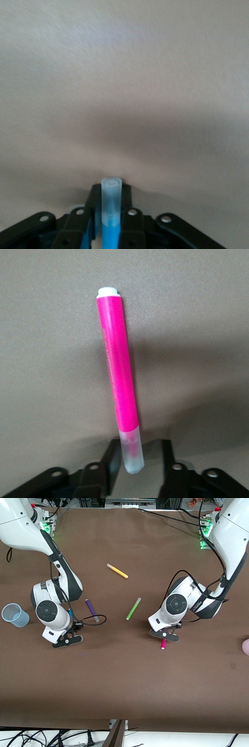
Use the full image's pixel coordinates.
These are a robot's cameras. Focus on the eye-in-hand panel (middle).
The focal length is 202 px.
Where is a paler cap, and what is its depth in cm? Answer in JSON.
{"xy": [133, 453], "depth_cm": 14.9}
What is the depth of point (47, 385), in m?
0.145
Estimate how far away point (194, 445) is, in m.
0.159
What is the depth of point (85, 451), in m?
0.160
